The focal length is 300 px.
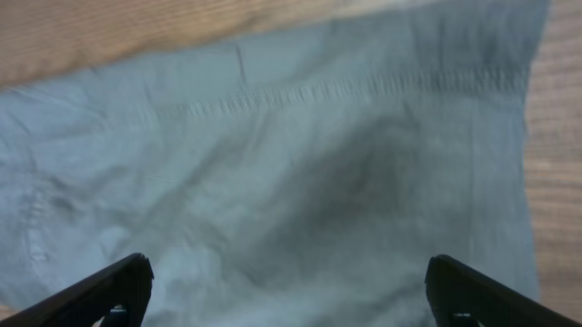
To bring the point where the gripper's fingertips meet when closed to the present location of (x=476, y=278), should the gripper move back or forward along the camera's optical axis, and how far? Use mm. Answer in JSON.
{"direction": "back", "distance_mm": 22}

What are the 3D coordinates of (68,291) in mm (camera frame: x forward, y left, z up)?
(67, 50, -30)

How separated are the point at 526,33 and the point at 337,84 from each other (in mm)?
115

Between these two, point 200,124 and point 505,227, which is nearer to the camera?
point 505,227

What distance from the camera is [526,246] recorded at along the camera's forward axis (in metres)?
0.19

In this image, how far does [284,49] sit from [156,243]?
0.714 ft

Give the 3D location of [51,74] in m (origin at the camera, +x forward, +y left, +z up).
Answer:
(0.296, 0.240, 0.089)

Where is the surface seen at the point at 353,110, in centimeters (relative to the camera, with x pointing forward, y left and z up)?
(21.2, -4.7, 3.7)

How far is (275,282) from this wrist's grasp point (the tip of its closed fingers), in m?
0.17

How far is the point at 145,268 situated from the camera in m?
0.09

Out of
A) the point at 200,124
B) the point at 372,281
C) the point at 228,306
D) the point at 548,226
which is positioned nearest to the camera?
the point at 548,226

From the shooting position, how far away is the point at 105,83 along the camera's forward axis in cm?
27.7

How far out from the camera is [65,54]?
286mm

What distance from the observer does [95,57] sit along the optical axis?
0.28m

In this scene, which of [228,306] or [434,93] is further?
[228,306]

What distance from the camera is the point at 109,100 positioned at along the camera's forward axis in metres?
0.28

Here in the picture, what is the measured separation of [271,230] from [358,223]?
0.237ft

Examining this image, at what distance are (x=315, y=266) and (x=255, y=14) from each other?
0.20m

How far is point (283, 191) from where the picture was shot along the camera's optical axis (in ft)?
0.78

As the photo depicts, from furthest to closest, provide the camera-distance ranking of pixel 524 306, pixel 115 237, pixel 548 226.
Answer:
pixel 115 237
pixel 548 226
pixel 524 306

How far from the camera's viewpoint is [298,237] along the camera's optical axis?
0.790ft

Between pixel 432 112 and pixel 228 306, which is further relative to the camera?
pixel 228 306

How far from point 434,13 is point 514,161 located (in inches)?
4.25

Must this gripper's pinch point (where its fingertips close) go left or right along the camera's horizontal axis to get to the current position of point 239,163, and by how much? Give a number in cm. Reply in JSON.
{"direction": "left", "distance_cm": 4.0}

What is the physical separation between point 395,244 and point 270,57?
16.9 cm

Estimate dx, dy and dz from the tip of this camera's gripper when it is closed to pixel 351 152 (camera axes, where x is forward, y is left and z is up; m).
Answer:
(0.123, -0.047, 0.042)

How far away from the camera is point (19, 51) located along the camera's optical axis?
0.30 m
